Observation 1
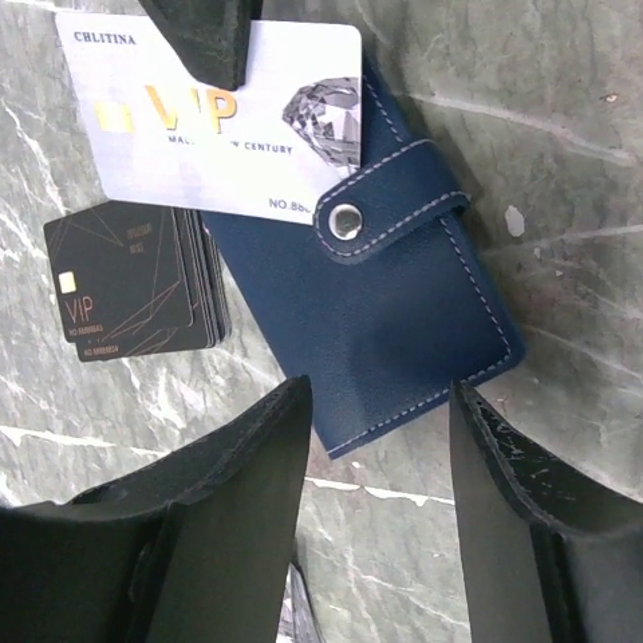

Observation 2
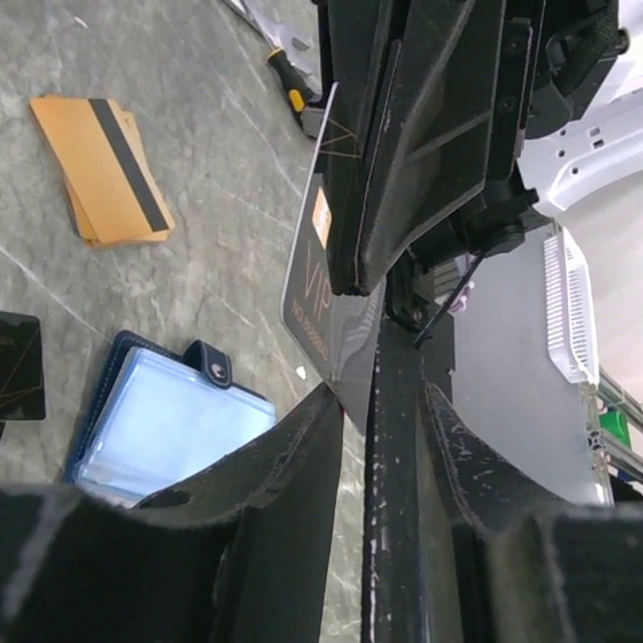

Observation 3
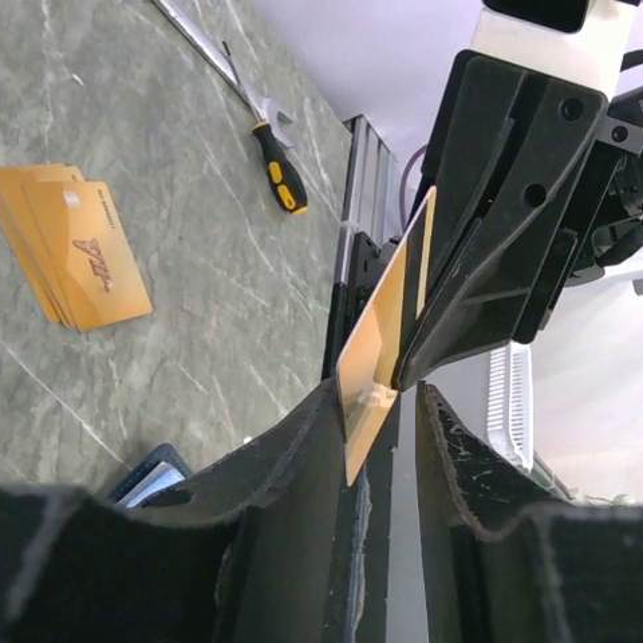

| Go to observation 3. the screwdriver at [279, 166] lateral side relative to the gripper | left |
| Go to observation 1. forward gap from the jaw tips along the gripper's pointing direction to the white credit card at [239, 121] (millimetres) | 66 |
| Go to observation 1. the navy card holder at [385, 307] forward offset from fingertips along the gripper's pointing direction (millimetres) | 27 |
